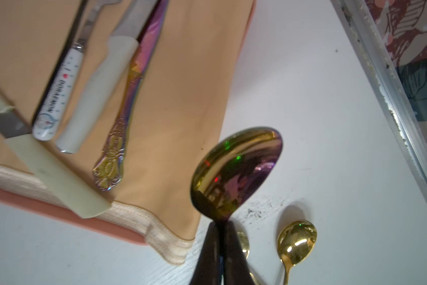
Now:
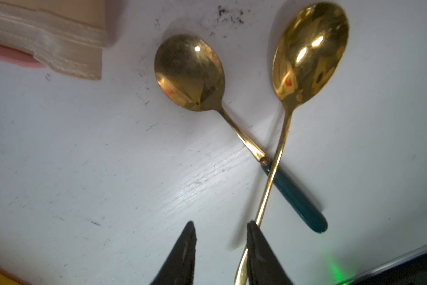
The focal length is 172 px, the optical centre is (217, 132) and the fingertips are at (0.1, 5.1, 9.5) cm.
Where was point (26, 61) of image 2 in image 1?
[135, 238]
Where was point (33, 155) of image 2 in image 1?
out of view
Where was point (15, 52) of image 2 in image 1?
[127, 231]
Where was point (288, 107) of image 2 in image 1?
[286, 267]
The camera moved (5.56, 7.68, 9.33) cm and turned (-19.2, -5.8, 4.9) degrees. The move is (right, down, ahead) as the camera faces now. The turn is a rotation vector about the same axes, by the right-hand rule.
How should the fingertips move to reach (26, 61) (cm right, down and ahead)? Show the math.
Match in image 1: (135, 238)
Lens distortion: small
Without the rotation = (135, 238) rotated by (19.2, 5.8, -4.9) degrees = (170, 172)
Shift in x = 170 - 26 = 144 px
Pixels from centre = 170 - 217 = -47 px
Depth = (focal length * move right - pixels from centre * move ahead) / shift = (172 * 5.56 - (-47) * 9.33) / 144 = (956.32 - (-438.51)) / 144 = 1394.83 / 144 = 9.7 cm
Right of the camera ~ -10.9 cm
Down from the camera ~ -3.8 cm
Offset = (right, down, depth) - fingertips = (-10.9, -3.8, 9.7) - (0.1, 5.1, 9.5) = (-11.0, -8.9, 0.2) cm
Between the fingers? no
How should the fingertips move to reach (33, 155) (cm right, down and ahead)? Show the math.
Match in image 1: out of view, so can't triangulate
Estimated depth ~ 13.2 cm
Right of the camera = (x - centre x) * depth / focal length = (33 - 217) * 13.2 / 172 = -14.1 cm
Down from the camera = (y - centre y) * depth / focal length = (155 - 132) * 13.2 / 172 = 1.8 cm
Offset = (right, down, depth) - fingertips = (-14.1, 1.8, 13.2) - (0.1, 5.1, 9.5) = (-14.2, -3.3, 3.7) cm
Between the fingers? no
